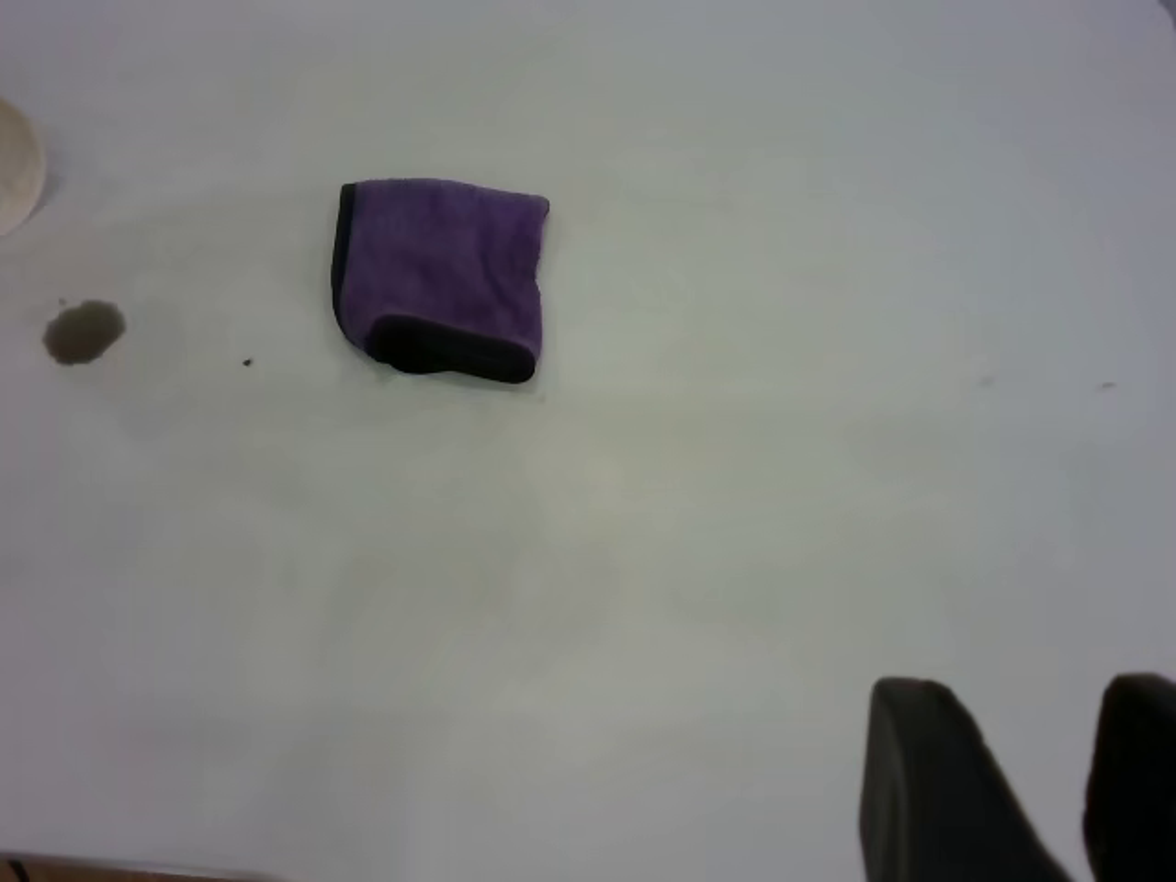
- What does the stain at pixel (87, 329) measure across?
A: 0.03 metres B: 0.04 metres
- B: 0.04 metres
